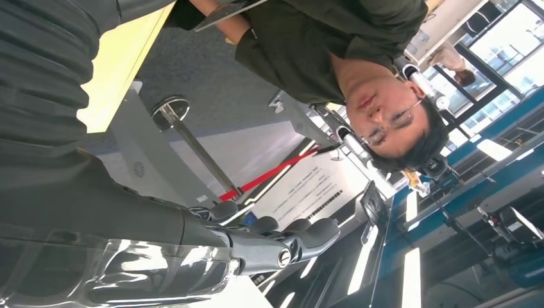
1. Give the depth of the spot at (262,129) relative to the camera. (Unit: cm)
Approx. 423.8 cm.
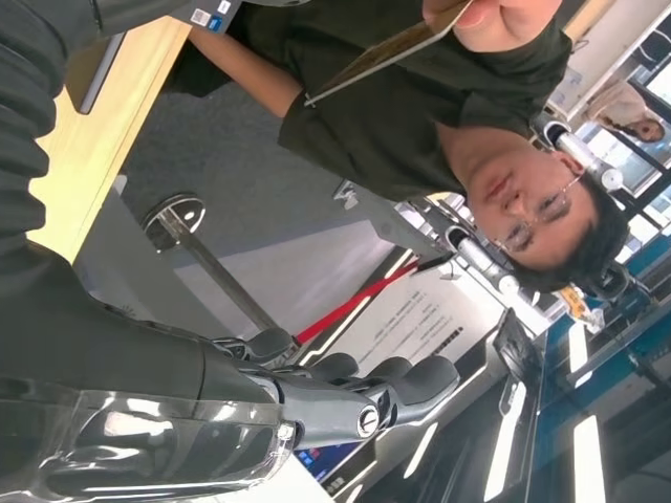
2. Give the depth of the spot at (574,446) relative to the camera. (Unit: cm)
Approx. 301.2 cm.
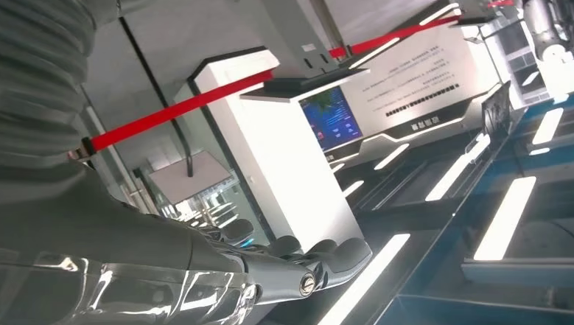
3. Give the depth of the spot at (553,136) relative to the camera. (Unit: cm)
Approx. 366.4 cm.
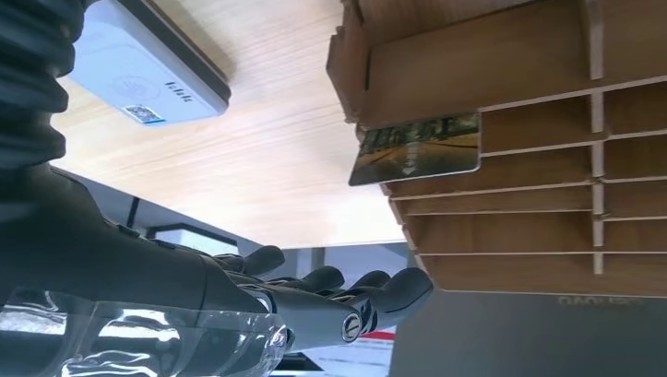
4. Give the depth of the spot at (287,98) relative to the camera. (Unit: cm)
Approx. 31.8 cm.
